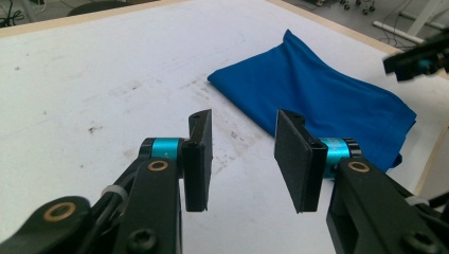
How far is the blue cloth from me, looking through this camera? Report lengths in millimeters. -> It's 333mm away.
